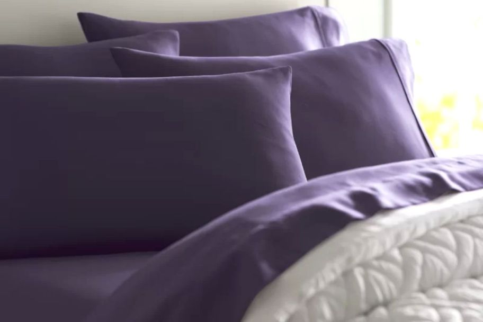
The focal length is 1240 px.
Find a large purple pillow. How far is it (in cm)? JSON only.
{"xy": [327, 101], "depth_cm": 249.2}
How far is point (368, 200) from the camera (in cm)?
183.9
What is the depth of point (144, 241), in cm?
220.9
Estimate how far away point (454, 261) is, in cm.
179.9
